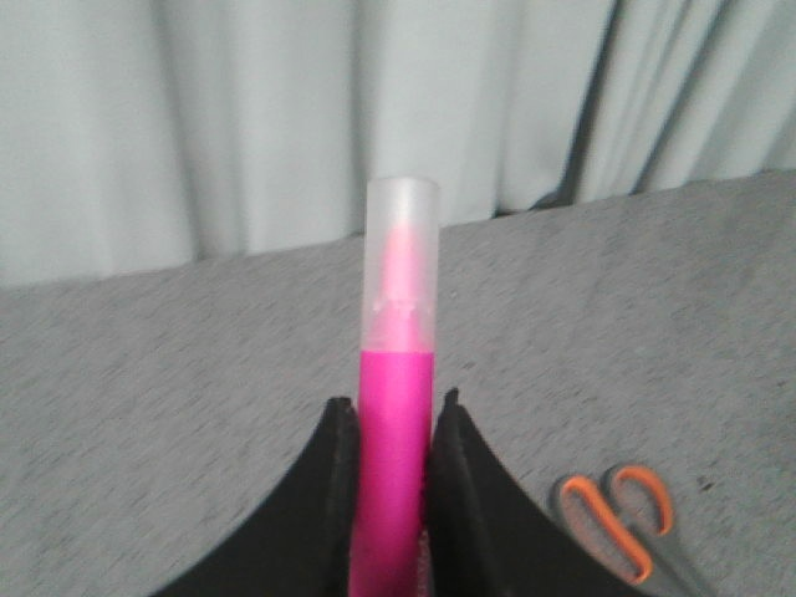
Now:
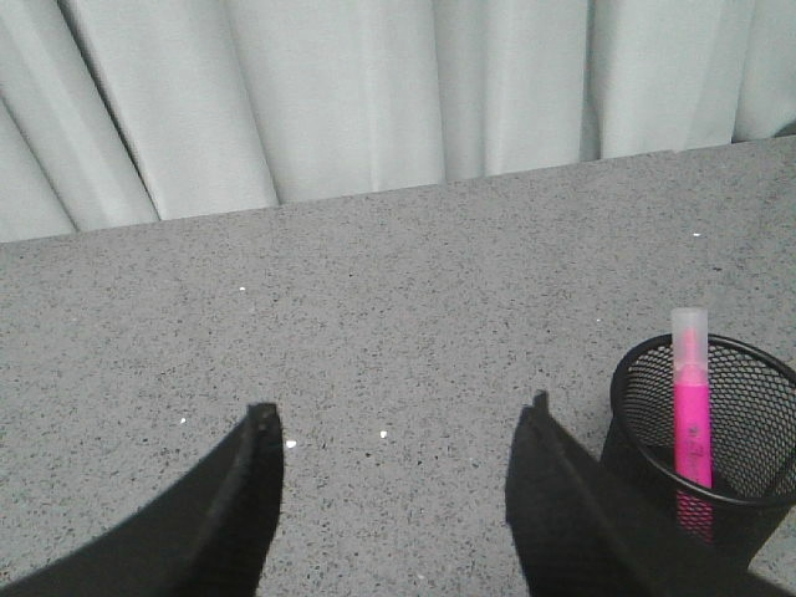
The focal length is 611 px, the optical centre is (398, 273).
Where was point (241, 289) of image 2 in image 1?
out of view
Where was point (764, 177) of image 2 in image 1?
[518, 257]
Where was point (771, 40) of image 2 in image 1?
[524, 122]
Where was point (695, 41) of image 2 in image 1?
[451, 125]
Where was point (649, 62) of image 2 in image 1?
[408, 142]
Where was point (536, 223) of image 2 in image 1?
[293, 311]
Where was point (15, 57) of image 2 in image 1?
out of view
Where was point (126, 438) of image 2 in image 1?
out of view
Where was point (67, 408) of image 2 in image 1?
out of view
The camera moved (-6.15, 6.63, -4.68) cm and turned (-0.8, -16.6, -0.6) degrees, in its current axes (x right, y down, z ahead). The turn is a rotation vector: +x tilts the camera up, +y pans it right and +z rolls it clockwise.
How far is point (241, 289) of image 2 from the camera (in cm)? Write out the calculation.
Match in image 1: out of view, so can't triangulate
Depth by eye ≈ 48.3 cm
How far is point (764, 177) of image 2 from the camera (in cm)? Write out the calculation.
Match in image 1: (518, 257)
Lens distortion: small
Corrected for the turn = (518, 257) rotated by (0.8, 16.6, 0.6) degrees = (719, 249)
Disparity in y = 249 − 177 = 72 px
Pixels from centre = 249 − 273 = -24 px
Depth = (focal length × move down − pixels from centre × move ahead) ÷ disparity = (611 × 6.63 − (-24) × (-4.68)) ÷ 72 = (4050.93 − 112.32) ÷ 72 = 3938.61 ÷ 72 = 54.7 cm
